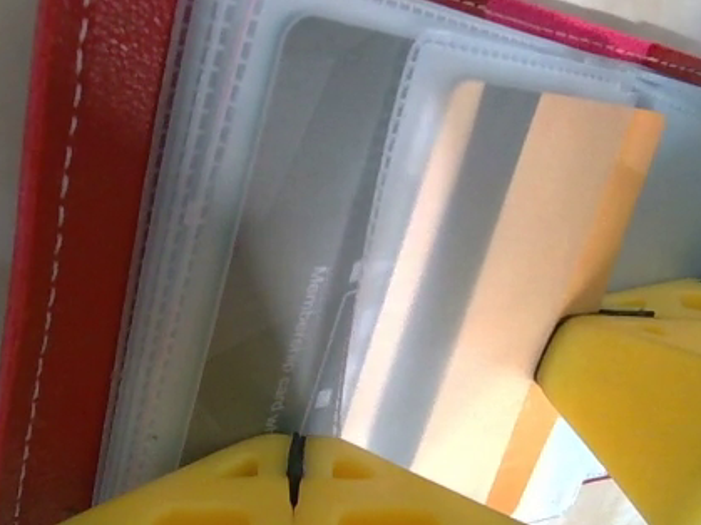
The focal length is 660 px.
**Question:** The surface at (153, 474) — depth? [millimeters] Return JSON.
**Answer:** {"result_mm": 79}

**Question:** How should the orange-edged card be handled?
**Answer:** Grip gently, without bending it

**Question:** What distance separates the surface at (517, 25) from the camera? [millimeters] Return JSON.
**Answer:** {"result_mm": 93}

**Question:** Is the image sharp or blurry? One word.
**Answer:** Blurry

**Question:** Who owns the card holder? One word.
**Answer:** Unknown

